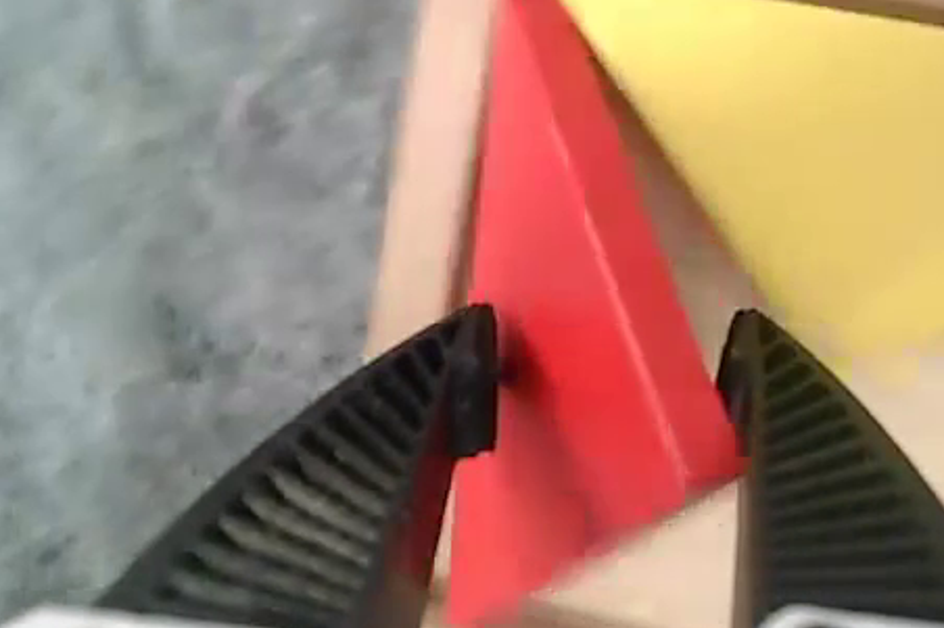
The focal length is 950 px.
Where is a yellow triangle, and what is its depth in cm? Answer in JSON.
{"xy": [892, 170], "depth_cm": 12.2}
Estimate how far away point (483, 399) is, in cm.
11.4
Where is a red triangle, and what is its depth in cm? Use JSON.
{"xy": [615, 439], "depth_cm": 11.1}
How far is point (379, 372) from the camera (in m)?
0.108
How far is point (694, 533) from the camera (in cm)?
14.6
